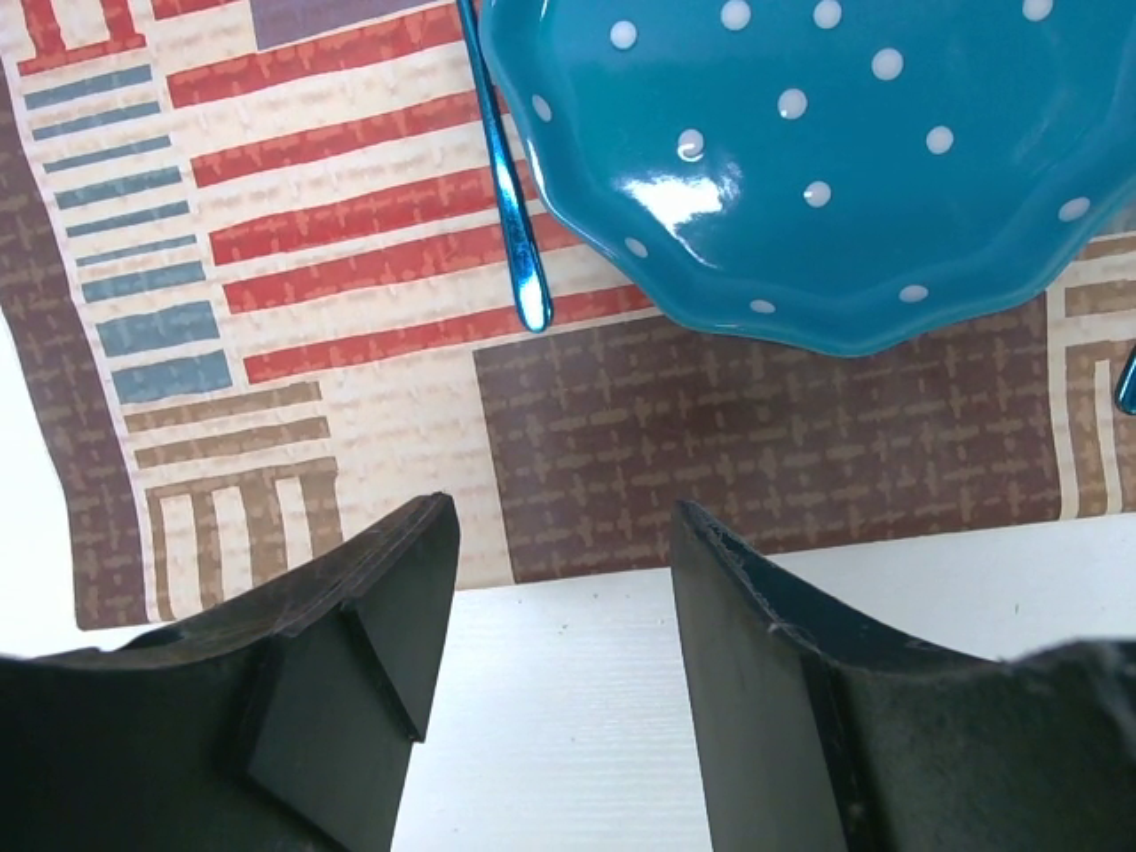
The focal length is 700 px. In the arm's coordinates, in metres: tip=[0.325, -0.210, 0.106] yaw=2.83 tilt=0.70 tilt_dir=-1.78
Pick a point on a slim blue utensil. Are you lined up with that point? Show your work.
Slim blue utensil: pixel (529, 288)
Spot straight below the gripper: (589, 428)
Gap right in the picture ≈ -0.020 m
Gap up in the picture ≈ 0.047 m
Picture right, in the arm's axes = (cos(yaw), sin(yaw)) = (cos(2.83), sin(2.83)) = (-0.952, 0.307)
Picture up, in the arm's axes = (-sin(yaw), cos(yaw)) = (-0.307, -0.952)
Move = gap right × picture right + gap up × picture up = -0.020 × (-0.952, 0.307) + 0.047 × (-0.307, -0.952) = (0.005, -0.051) m
Goal = tip + move = (0.325, -0.210) + (0.005, -0.051) = (0.330, -0.261) m
Distance to move = √(0.005² + (-0.051)²) = 0.051 m
Lined up (within 0.02 m)? 0.051 ≥ 0.02, so no
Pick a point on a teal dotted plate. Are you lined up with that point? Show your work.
Teal dotted plate: pixel (829, 176)
Spot straight below the gripper: (589, 428)
Gap right in the picture ≈ 0.072 m
Gap up in the picture ≈ 0.080 m
Picture right, in the arm's axes = (cos(yaw), sin(yaw)) = (cos(2.83), sin(2.83)) = (-0.952, 0.307)
Picture up, in the arm's axes = (-sin(yaw), cos(yaw)) = (-0.307, -0.952)
Move = gap right × picture right + gap up × picture up = 0.072 × (-0.952, 0.307) + 0.080 × (-0.307, -0.952) = (-0.093, -0.054) m
Goal = tip + move = (0.325, -0.210) + (-0.093, -0.054) = (0.232, -0.264) m
Distance to move = √((-0.093)² + (-0.054)²) = 0.108 m
Lined up (within 0.02 m)? 0.108 ≥ 0.02, so no
